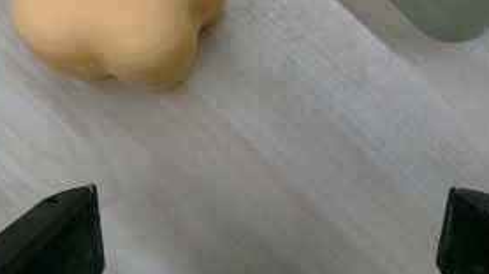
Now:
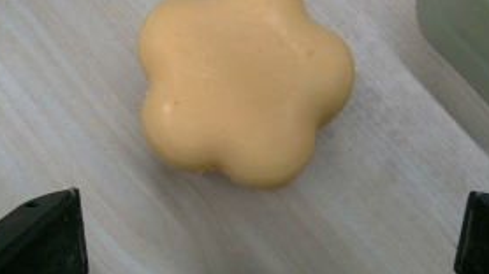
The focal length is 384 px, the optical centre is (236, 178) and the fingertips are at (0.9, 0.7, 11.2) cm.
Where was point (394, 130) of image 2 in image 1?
[291, 27]
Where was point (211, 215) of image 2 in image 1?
[114, 127]
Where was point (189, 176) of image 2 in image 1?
[82, 86]
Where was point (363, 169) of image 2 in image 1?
[262, 68]
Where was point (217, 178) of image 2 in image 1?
[112, 87]
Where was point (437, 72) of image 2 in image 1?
out of view
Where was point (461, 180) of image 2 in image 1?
[362, 71]
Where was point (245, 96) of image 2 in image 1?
out of view
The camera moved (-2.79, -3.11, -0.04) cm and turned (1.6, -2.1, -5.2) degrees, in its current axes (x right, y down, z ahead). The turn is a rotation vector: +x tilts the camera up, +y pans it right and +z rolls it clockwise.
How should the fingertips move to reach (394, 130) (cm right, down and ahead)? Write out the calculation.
Match in image 1: (291, 27)
Lens distortion: small
Without the rotation = (291, 27) rotated by (-1.6, 2.1, 5.2) degrees = (318, 44)
Disparity in y = 44 − 130 = -86 px
Pixels from centre = 44 − 178 = -134 px
Depth = (focal length × move down − pixels from centre × move ahead) / disparity = (384 × (-3.11) − (-134) × (-0.04)) / (-86) = (-1194.24 − 5.36) / (-86) = -1199.6 / (-86) = 13.9 cm
Right of the camera = (x − centre x) × depth / focal length = (394 − 236) × 13.9 / 384 = 5.7 cm
Down from the camera = (y − centre y) × depth / focal length = (130 − 178) × 13.9 / 384 = -1.7 cm
Offset = (right, down, depth) − fingertips = (5.7, -1.7, 13.9) − (0.9, 0.7, 11.2) = (4.8, -2.4, 2.7) cm
Between the fingers? no
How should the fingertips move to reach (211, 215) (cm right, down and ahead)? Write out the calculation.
Match in image 1: (114, 127)
Lens distortion: small
Without the rotation = (114, 127) rotated by (-1.6, 2.1, 5.2) degrees = (134, 128)
Disparity in y = 128 − 215 = -87 px
Pixels from centre = 128 − 178 = -50 px
Depth = (focal length × move down − pixels from centre × move ahead) / disparity = (384 × (-3.11) − (-50) × (-0.04)) / (-87) = (-1194.24 − 2) / (-87) = -1196.24 / (-87) = 13.7 cm
Right of the camera = (x − centre x) × depth / focal length = (211 − 236) × 13.7 / 384 = -0.9 cm
Down from the camera = (y − centre y) × depth / focal length = (215 − 178) × 13.7 / 384 = 1.3 cm
Offset = (right, down, depth) − fingertips = (-0.9, 1.3, 13.7) − (0.9, 0.7, 11.2) = (-1.8, 0.6, 2.5) cm
Between the fingers? no
